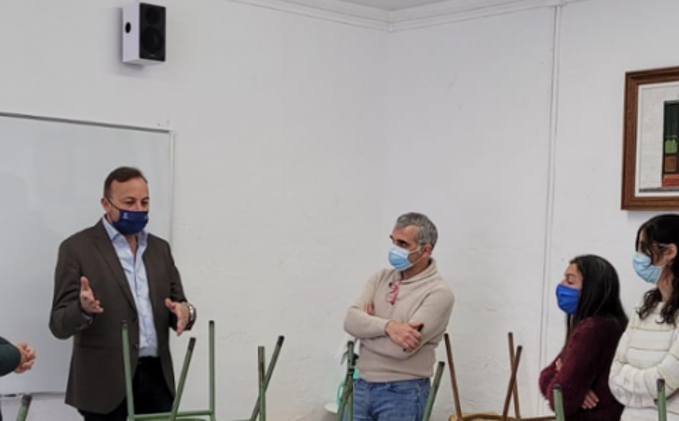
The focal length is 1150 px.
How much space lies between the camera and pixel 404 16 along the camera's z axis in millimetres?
5779

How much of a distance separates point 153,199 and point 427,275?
122 cm

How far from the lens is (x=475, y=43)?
5.40 meters

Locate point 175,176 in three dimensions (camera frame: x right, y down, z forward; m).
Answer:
(-0.71, -0.15, 5.04)

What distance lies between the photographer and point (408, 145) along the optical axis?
5.71 metres

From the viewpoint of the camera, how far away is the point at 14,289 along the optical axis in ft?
14.9

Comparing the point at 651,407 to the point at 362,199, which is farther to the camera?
the point at 362,199

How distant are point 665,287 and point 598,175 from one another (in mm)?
1267

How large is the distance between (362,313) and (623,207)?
45.2 inches

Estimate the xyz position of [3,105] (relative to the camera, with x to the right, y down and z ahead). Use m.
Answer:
(-1.30, -0.40, 4.53)

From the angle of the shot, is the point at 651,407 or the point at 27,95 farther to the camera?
the point at 27,95

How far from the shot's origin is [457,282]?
541cm

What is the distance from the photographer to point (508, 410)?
4977 millimetres

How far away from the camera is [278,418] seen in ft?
17.7

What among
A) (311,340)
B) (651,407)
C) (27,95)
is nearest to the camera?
(651,407)

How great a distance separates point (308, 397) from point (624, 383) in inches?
90.3

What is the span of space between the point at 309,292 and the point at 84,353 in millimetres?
1530

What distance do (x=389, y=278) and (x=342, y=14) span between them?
1.52 meters

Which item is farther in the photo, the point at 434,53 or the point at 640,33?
the point at 434,53

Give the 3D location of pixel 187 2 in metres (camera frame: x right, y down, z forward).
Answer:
(-0.66, -0.91, 5.12)

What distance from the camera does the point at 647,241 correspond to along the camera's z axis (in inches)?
141

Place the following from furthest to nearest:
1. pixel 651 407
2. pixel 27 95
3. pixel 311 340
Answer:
pixel 311 340 → pixel 27 95 → pixel 651 407

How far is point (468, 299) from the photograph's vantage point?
17.5 feet
